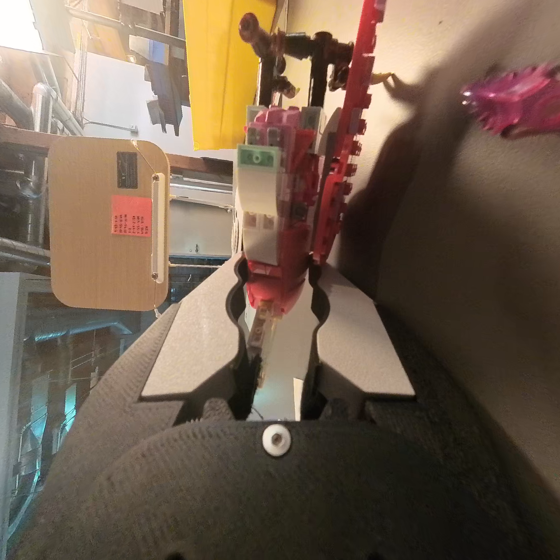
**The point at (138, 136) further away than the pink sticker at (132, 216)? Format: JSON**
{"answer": true}

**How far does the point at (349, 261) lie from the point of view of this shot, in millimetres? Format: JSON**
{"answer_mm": 123}

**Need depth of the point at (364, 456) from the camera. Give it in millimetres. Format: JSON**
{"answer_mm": 48}

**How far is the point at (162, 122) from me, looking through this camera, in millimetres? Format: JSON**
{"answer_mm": 2258}

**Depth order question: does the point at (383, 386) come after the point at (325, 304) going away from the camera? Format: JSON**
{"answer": false}

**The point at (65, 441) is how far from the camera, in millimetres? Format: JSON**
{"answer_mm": 54}

